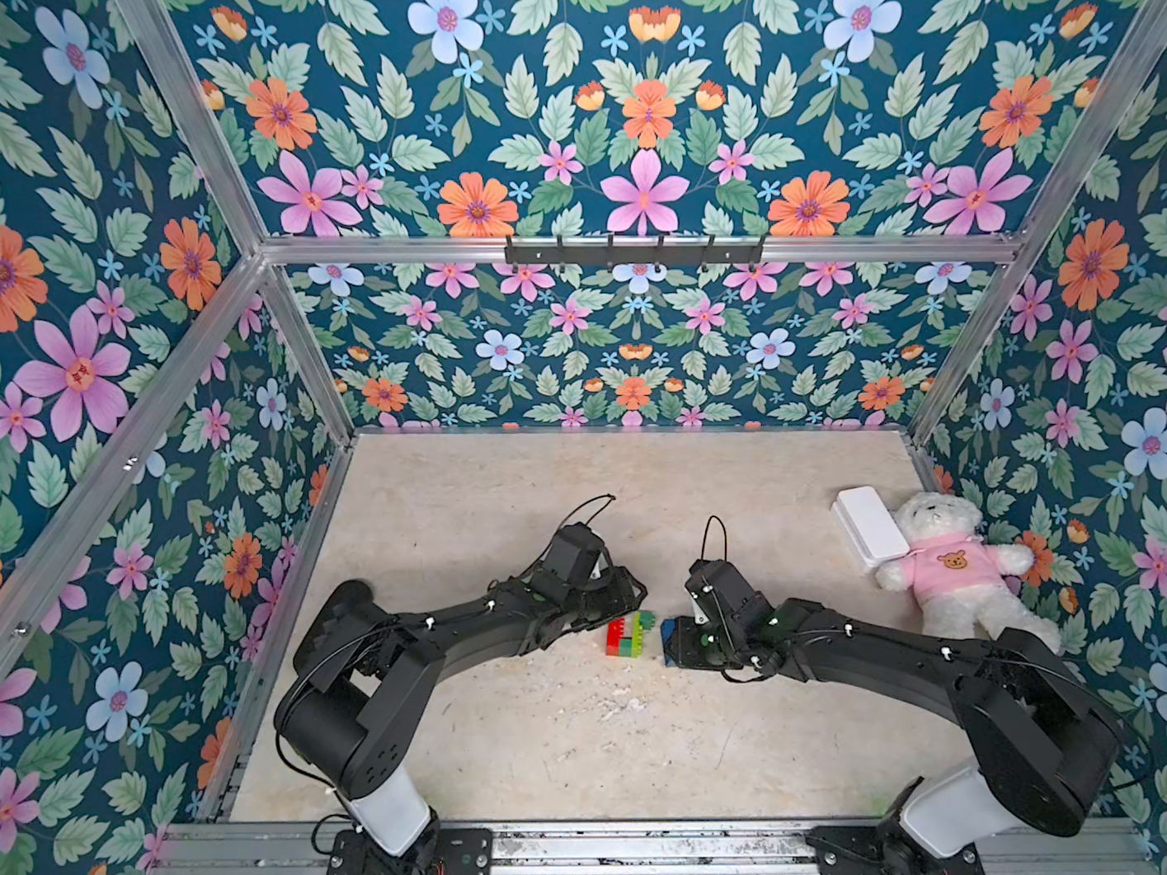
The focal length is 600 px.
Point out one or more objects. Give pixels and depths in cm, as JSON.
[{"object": "white rectangular box", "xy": [868, 527], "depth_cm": 102.5}]
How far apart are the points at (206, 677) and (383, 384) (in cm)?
57.9
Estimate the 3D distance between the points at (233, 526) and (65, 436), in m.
0.32
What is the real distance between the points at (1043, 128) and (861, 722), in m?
0.87
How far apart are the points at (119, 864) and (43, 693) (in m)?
0.25
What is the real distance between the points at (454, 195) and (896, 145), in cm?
63.3
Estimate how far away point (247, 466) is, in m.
0.96
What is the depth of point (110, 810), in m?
0.70
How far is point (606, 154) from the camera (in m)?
0.85
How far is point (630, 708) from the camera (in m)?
0.88
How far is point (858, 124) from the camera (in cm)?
81.9
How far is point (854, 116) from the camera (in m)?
0.82
